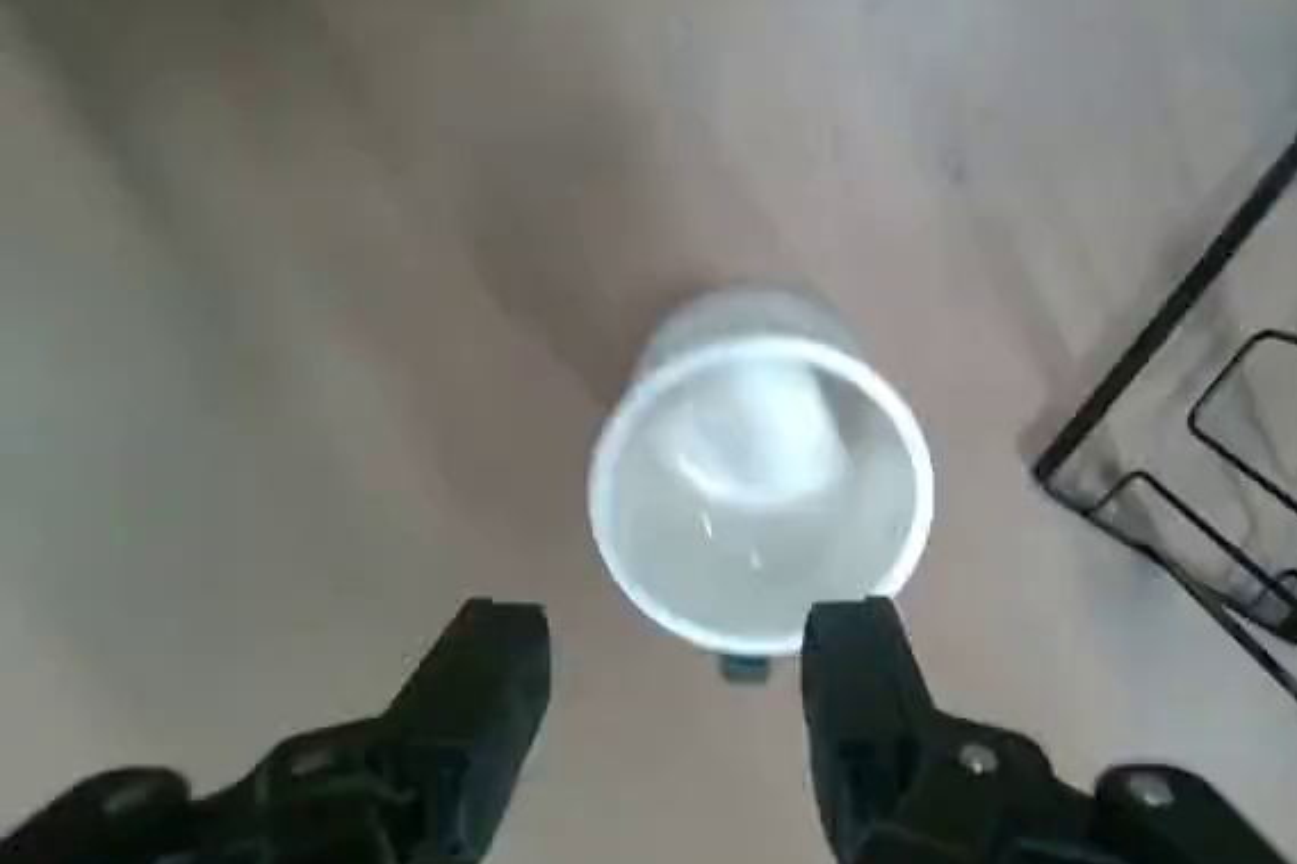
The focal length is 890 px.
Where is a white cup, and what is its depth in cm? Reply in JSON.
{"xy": [757, 502], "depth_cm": 32.2}
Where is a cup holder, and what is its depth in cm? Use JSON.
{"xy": [1277, 459], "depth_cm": 33.2}
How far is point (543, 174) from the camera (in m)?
0.30
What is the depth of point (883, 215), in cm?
30.4
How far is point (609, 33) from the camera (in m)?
0.29
